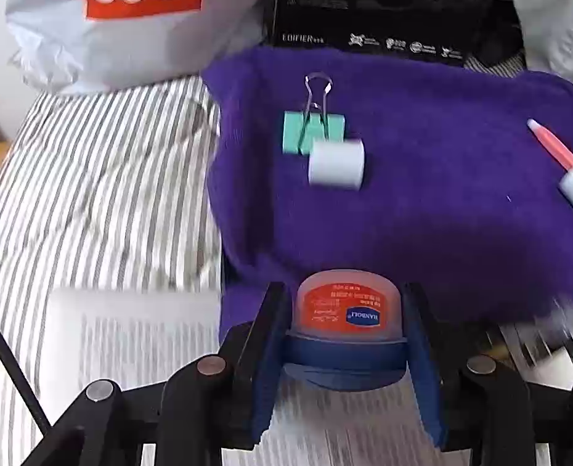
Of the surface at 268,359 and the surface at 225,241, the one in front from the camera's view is the surface at 268,359.
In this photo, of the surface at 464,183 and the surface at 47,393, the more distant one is the surface at 464,183.
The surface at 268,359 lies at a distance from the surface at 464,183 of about 21.3 centimeters.
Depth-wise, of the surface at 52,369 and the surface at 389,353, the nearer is the surface at 389,353.
